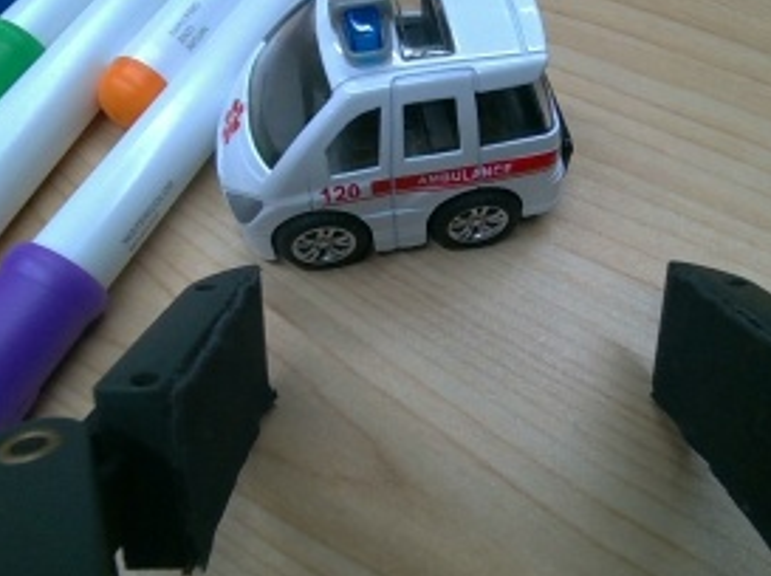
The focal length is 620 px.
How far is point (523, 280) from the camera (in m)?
0.12
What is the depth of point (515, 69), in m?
0.09
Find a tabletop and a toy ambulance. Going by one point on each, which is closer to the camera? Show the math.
Tabletop: pixel (727, 88), depth ≈ 14.2 cm
Toy ambulance: pixel (396, 111), depth ≈ 9.0 cm
Compare the depths: 9.0 < 14.2
Closer to the camera: toy ambulance
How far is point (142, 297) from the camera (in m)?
0.11
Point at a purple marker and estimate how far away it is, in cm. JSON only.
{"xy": [24, 303], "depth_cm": 9.6}
